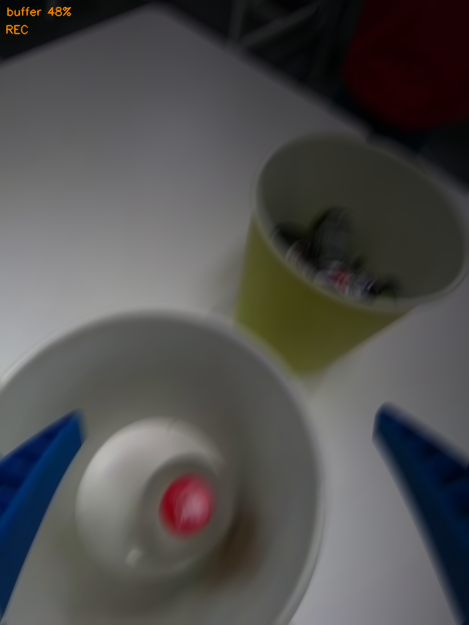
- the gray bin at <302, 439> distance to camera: 24.9 centimeters
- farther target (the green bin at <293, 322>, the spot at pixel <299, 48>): the spot at pixel <299, 48>
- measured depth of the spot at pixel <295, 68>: 233.3 centimeters
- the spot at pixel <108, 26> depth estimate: 81.9 centimeters
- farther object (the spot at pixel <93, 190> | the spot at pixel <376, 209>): the spot at pixel <93, 190>
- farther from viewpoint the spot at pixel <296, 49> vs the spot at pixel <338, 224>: the spot at pixel <296, 49>
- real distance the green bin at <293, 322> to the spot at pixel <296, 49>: 272.3 centimeters
